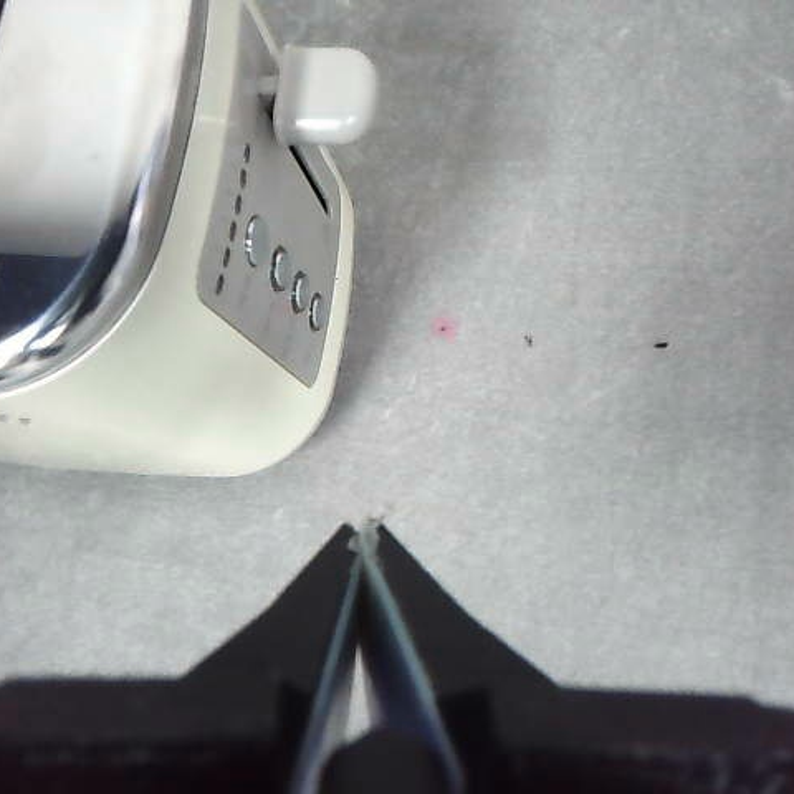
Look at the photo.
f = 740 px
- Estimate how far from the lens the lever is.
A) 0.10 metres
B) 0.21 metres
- B
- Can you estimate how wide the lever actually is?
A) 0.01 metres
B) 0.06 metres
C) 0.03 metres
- C
